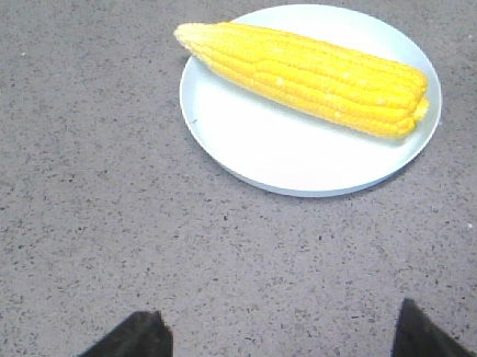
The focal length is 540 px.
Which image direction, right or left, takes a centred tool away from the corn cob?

left

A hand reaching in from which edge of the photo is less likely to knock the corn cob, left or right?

left

